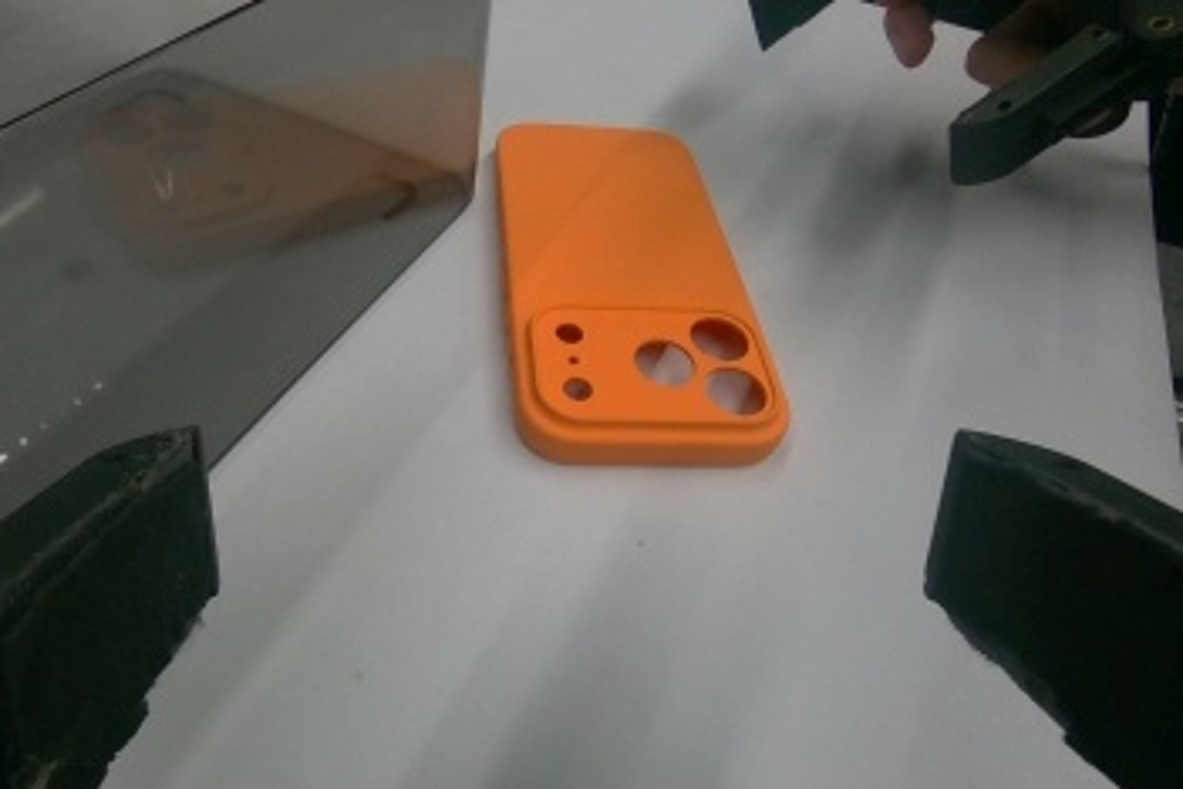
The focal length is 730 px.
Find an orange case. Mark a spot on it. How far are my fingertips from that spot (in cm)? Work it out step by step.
Where the fingertips would meet: at (572, 446), depth ≈ 11.2 cm
Orange case: at (642, 362), depth ≈ 20.2 cm
Forward = object depth - fingertip depth = 20.2 - 11.2 = 9.0 cm
Right of the fingertips ≈ 2.8 cm
Down from the fingertips ≈ -1.8 cm
Distance = √(forward² + right² + down²) = √(9.0² + 2.8² + (-1.8)²) = 9.6 cm
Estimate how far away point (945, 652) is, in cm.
16.7
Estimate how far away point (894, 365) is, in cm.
22.6
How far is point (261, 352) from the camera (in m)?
0.179
